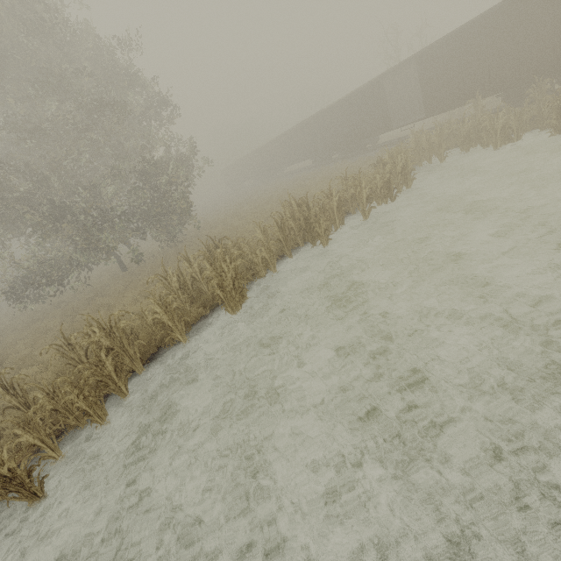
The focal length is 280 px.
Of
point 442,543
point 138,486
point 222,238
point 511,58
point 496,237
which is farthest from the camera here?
point 511,58

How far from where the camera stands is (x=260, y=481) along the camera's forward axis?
13.2 feet

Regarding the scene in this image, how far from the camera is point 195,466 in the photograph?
4629mm

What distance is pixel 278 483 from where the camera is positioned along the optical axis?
3941 millimetres

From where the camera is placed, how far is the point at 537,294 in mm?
5180

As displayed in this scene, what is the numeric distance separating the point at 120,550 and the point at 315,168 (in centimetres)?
3302

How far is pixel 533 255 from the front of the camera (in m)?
6.15

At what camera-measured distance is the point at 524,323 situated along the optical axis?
4.76m

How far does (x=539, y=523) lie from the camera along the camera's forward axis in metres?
2.72

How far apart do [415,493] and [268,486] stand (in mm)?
1906

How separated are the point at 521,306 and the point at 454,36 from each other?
17.7m

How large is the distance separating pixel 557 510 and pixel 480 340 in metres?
2.50

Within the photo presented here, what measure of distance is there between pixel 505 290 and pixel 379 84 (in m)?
20.5

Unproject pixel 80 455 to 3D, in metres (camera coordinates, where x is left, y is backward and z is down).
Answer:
(4.06, -5.69, 3.55)

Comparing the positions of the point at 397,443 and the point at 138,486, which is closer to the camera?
the point at 397,443

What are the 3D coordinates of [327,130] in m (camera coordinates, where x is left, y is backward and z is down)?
(-4.50, -26.89, -14.41)

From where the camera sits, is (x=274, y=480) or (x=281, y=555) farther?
(x=274, y=480)

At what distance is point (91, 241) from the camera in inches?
606

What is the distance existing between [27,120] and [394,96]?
81.8 feet

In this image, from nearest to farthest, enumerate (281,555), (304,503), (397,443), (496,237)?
(281,555) → (304,503) → (397,443) → (496,237)

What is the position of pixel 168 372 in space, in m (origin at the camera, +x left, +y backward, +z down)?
(2.84, -7.13, 2.35)

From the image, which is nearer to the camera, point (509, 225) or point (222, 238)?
point (509, 225)
